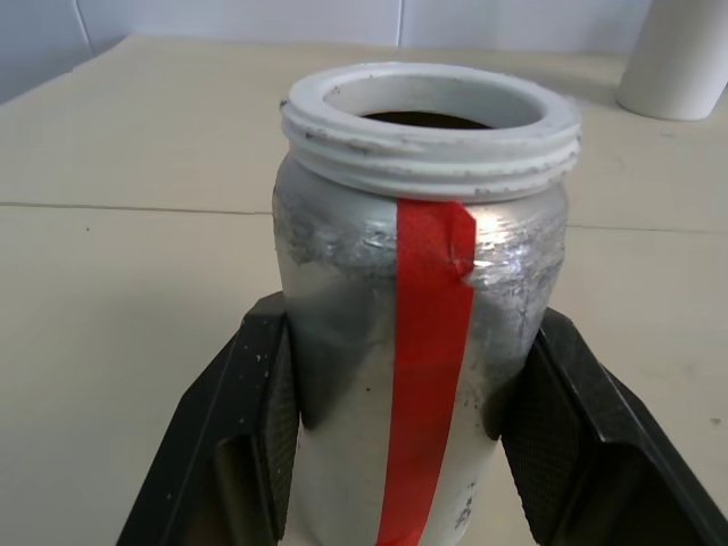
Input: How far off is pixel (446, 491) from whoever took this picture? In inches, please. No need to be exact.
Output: 3
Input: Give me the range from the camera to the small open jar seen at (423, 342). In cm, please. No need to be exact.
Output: 6
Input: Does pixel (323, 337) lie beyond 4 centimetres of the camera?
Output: yes
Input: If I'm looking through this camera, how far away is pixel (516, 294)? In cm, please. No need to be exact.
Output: 6
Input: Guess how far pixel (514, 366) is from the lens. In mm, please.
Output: 68
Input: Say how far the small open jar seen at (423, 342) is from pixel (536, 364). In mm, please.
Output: 21
